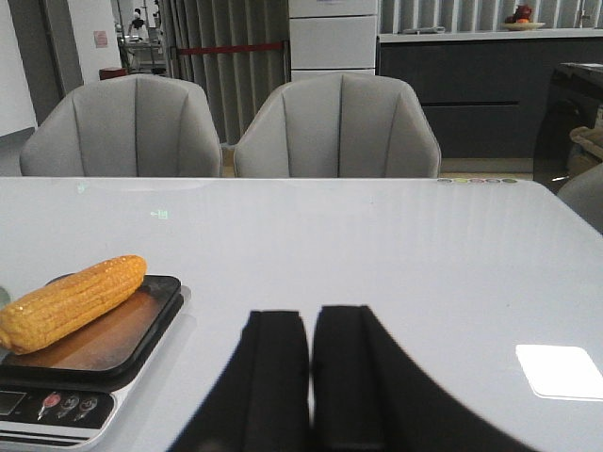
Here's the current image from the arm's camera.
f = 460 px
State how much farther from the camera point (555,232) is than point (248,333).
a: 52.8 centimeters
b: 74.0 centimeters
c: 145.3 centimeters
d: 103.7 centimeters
a: 52.8 centimeters

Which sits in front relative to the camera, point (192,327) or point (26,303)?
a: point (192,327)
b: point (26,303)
b: point (26,303)

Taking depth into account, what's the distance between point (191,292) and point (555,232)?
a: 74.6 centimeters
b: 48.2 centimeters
b: 48.2 centimeters

